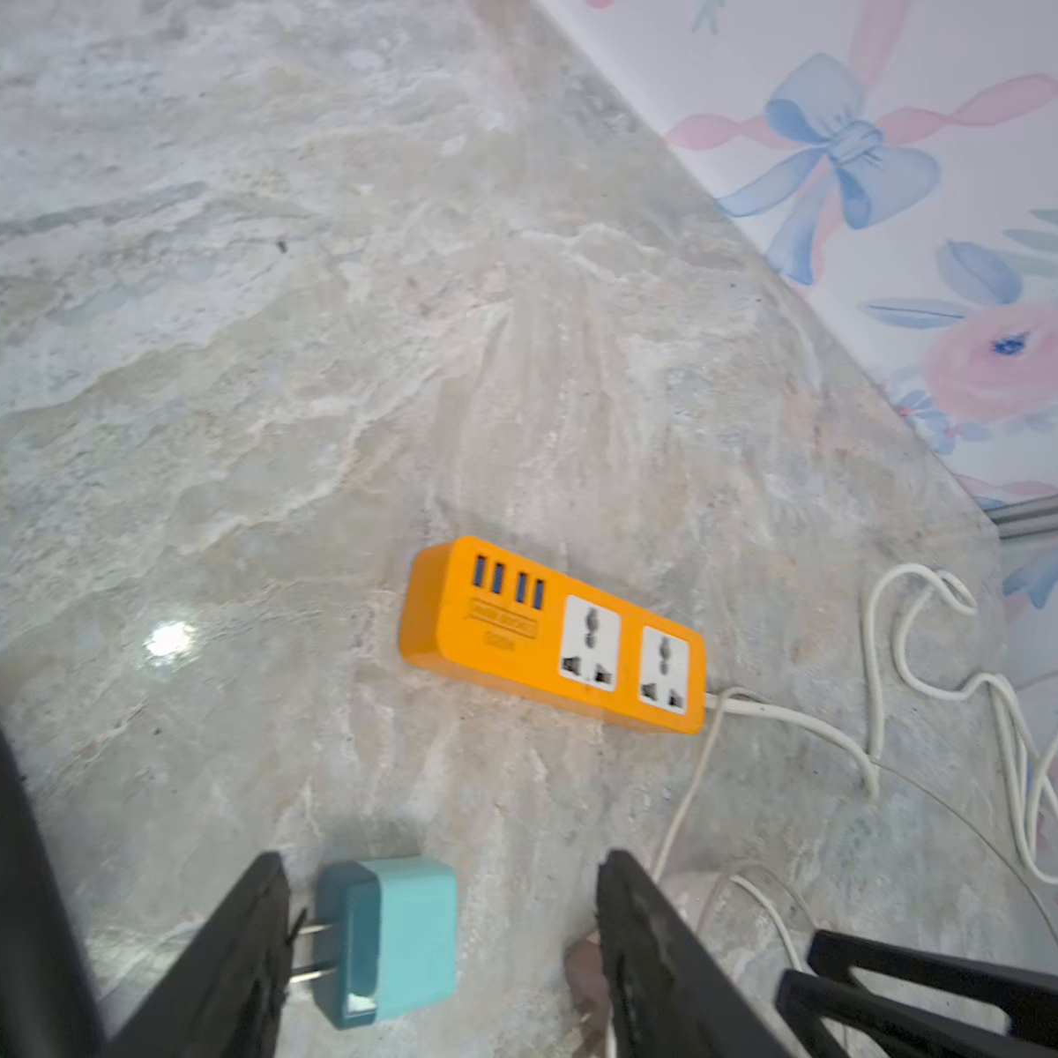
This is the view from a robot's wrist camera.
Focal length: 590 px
Prompt: Tell me if the orange power strip is wider than 4 cm.
Response: yes

